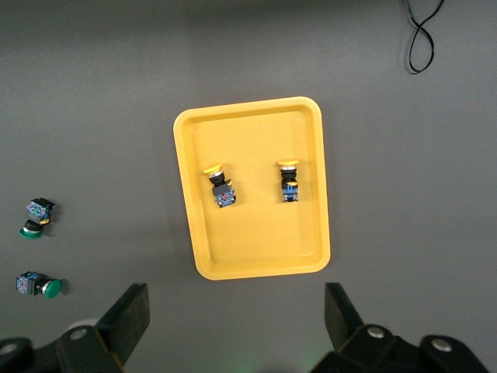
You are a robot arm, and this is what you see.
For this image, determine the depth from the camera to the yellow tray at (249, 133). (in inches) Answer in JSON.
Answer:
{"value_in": 22.2}
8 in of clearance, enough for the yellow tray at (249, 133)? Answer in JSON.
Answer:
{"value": false}
